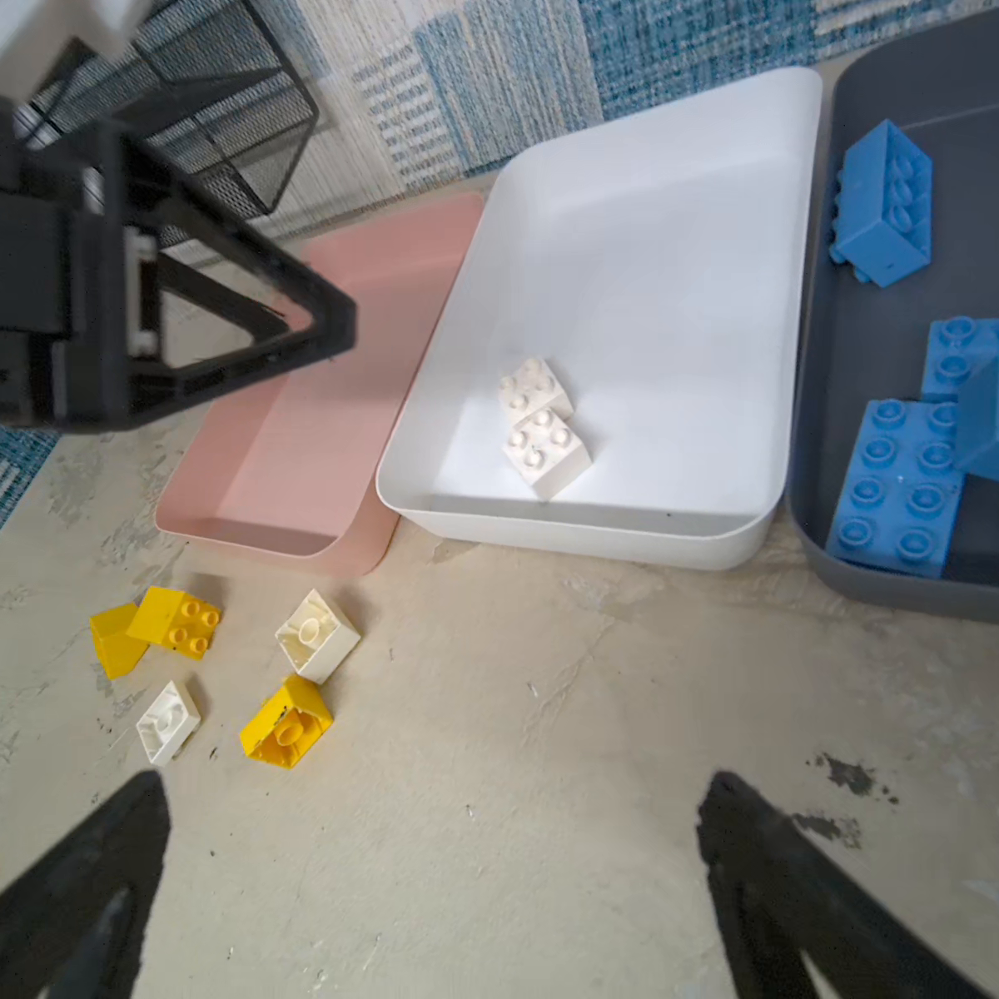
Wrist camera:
**Question:** If the gripper is at the image centre, which way, left or right, must it move in the image to get away from the yellow lego located at [291, 719]?
**Answer:** right

**Question:** Suppose the small white square brick located at [547, 452] gets packed so it sits right over the yellow brick located at [175, 622]. In the photo, does the small white square brick located at [547, 452] move right or left?
**Answer:** left

**Question:** To guide a person at the camera from the yellow lego located at [291, 719] to the small white square brick located at [547, 452], do I say go left or right?
**Answer:** right

**Question:** To close the horizontal gap between the yellow brick located at [175, 622] and the gripper by moving only the gripper, should it be shifted left or right?
**Answer:** left

